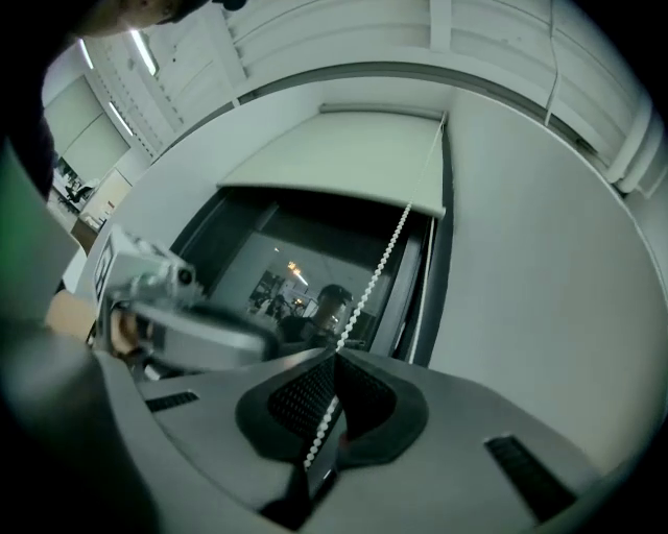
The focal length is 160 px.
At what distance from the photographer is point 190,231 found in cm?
44.5

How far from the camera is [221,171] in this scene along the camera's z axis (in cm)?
47.4

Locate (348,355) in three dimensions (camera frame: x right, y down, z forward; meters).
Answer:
(0.008, 0.057, 0.093)

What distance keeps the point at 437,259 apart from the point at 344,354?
0.832ft

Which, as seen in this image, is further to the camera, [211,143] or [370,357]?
[211,143]

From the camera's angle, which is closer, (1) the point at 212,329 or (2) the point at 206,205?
(1) the point at 212,329

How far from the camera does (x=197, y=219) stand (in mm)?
460

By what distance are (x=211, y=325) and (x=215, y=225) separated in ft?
1.879

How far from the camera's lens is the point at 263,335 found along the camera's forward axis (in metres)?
0.080

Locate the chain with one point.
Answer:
(381, 265)

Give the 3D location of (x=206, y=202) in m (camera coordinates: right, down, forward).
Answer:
(-0.486, -0.240, 0.470)

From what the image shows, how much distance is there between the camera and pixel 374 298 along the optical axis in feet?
0.978

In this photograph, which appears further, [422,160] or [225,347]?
[422,160]

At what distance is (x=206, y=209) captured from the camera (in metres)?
0.475

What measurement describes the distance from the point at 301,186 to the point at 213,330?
403 mm

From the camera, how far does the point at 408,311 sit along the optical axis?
0.254 metres

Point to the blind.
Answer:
[343,158]

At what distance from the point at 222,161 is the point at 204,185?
0.117 metres

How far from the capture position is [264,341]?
7.7 cm
